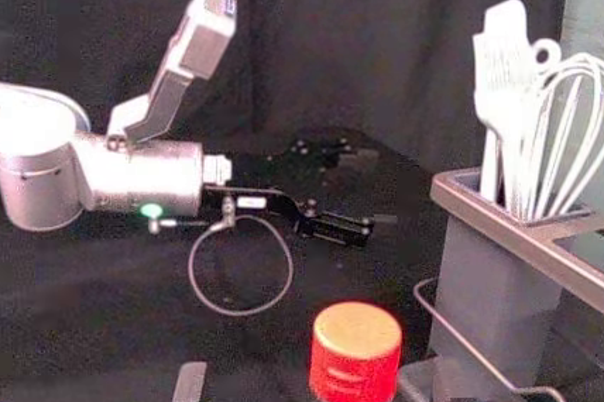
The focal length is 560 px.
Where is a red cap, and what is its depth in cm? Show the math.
Location: (357, 337)
Edges: (313, 353), (398, 360)
Size in pixels = sqrt((398 - 313)**2 + (360 - 353)**2) = 85 px
Actual size ~ 2.7 cm
Depth = focal length * actual size / size in pixels = 560 * 2.7 / 85 = 17.8 cm
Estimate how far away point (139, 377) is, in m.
0.394
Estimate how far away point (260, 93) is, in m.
0.869
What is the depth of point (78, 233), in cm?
57.8
